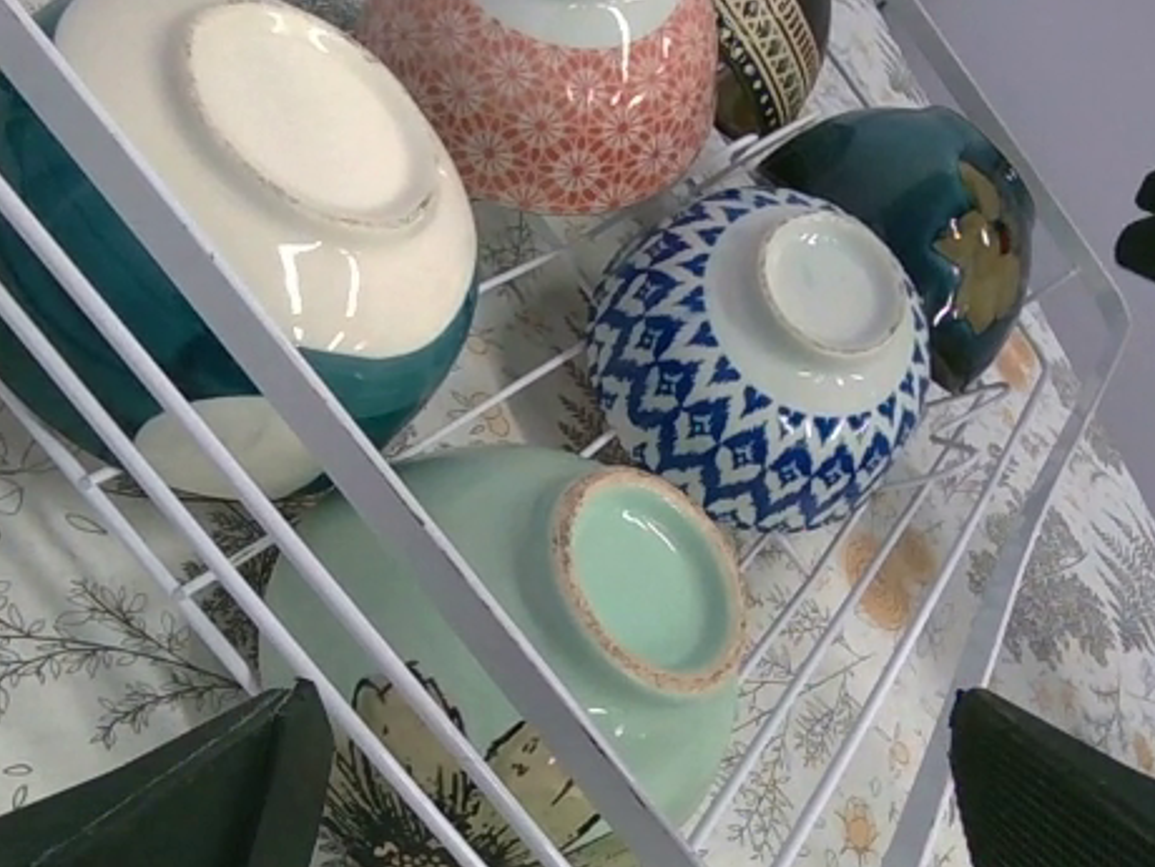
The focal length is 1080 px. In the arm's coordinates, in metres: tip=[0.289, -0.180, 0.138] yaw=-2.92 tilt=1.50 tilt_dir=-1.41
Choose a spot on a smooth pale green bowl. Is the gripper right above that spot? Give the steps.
Smooth pale green bowl: at (591, 546)
Where the gripper would land: (566, 736)
Error right in the image: about 0.022 m
Error up in the image: about 0.058 m
Image right, in the arm's axes = (cos(yaw), sin(yaw)) = (cos(-2.92), sin(-2.92)) = (-0.976, -0.220)
Image up, in the arm's axes = (-sin(yaw), cos(yaw)) = (0.220, -0.976)
Move = error right * image right + error up * image up = 0.022 * (-0.976, -0.220) + 0.058 * (0.220, -0.976) = (-0.009, -0.061) m
New position = tip + move = (0.289, -0.180) + (-0.009, -0.061) = (0.280, -0.241) m
Length of the move = sqrt((-0.009)^2 + (-0.061)^2) = 0.062 m
Lined up (within 0.02 m)? 0.062 >= 0.02, so no
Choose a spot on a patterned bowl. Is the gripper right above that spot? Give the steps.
Patterned bowl: at (754, 325)
Where the gripper would land: (566, 736)
Error right in the image: about 0.077 m
Error up in the image: about 0.162 m
Image right, in the arm's axes = (cos(yaw), sin(yaw)) = (cos(-2.92), sin(-2.92)) = (-0.976, -0.220)
Image up, in the arm's axes = (-sin(yaw), cos(yaw)) = (0.220, -0.976)
Move = error right * image right + error up * image up = 0.077 * (-0.976, -0.220) + 0.162 * (0.220, -0.976) = (-0.040, -0.175) m
New position = tip + move = (0.289, -0.180) + (-0.040, -0.175) = (0.249, -0.355) m
Length of the move = sqrt((-0.040)^2 + (-0.175)^2) = 0.180 m
Lined up (within 0.02 m)? 0.180 >= 0.02, so no
